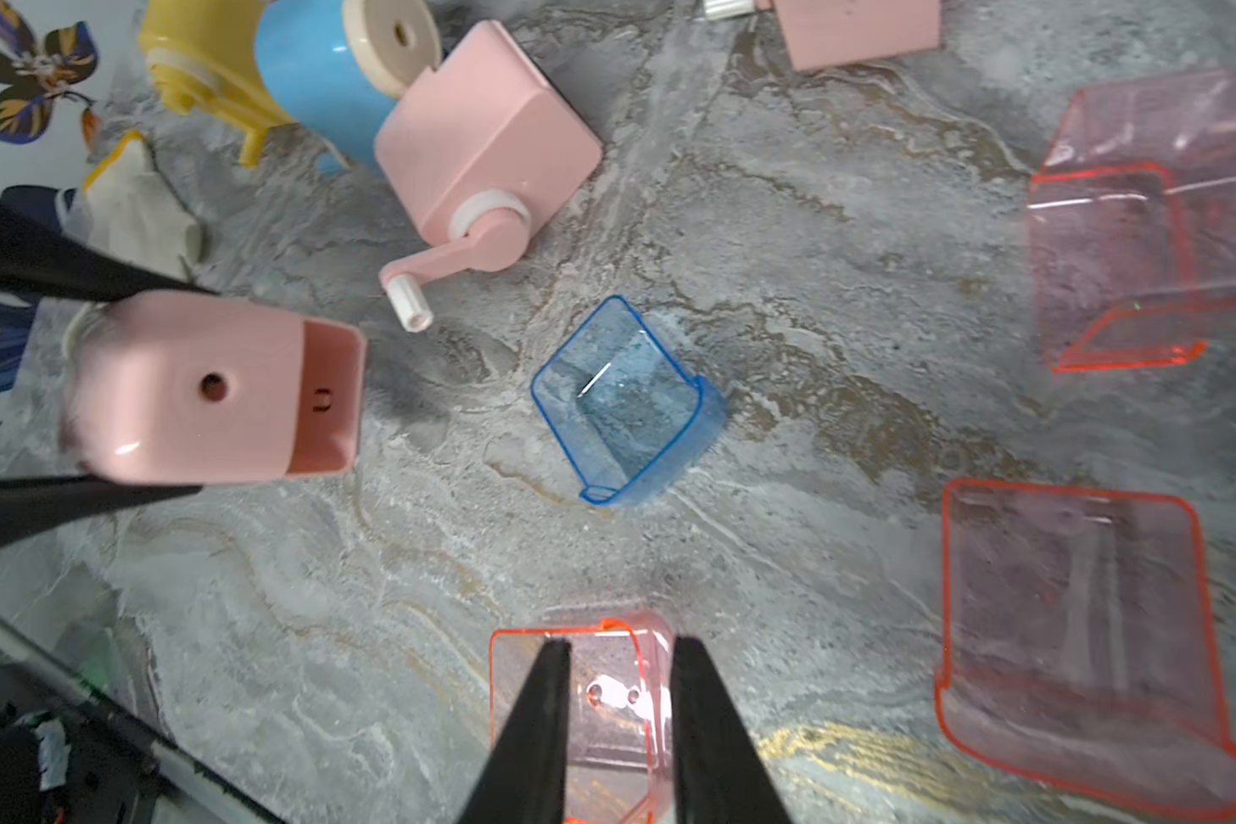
the blue tray seen at <625, 404>_width	7.4 centimetres
measured depth of the blue tray seen at <625, 404>	22.9 centimetres
